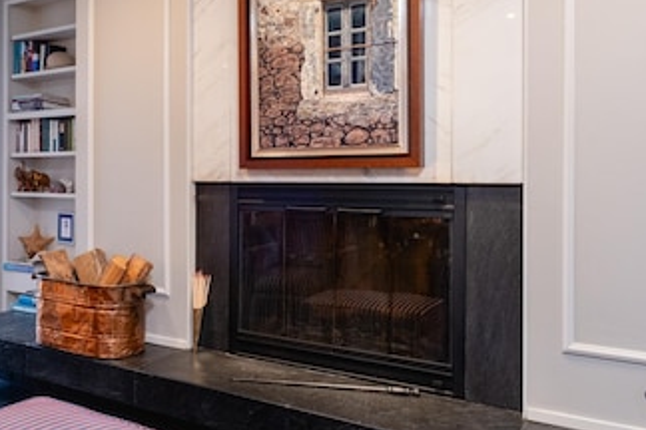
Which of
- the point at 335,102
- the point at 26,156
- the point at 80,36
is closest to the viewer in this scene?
the point at 335,102

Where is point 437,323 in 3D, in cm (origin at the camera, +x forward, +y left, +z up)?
(260, -43, -43)

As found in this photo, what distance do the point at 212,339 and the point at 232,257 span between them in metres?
0.43

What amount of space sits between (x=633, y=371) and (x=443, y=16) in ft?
4.69

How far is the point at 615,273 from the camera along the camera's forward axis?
231cm

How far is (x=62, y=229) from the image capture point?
4396 millimetres

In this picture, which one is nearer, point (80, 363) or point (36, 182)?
point (80, 363)

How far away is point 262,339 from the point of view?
9.67 feet

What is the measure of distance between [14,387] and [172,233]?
131 centimetres

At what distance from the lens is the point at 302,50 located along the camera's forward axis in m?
2.74

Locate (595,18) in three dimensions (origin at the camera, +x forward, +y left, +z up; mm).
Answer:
(2288, -909, 677)

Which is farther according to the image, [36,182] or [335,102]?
[36,182]

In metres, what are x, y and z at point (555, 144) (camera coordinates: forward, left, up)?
(2.35, -0.80, 0.25)

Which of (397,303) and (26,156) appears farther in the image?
(26,156)

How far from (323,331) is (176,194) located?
3.26 ft

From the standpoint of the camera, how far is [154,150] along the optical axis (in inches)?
123

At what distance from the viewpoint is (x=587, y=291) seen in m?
2.35

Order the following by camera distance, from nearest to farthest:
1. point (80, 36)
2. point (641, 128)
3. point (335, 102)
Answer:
point (641, 128)
point (335, 102)
point (80, 36)

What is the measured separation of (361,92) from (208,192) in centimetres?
91

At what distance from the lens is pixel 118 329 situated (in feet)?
9.29

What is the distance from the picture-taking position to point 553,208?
2367 millimetres

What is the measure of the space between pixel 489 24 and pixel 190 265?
1724 millimetres

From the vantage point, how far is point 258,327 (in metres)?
2.97
